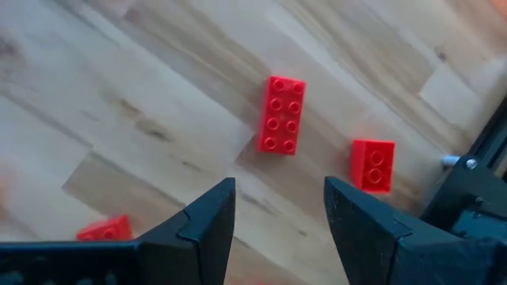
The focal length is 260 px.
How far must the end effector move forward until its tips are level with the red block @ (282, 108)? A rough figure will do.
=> 12 centimeters
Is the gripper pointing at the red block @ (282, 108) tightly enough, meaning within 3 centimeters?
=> yes
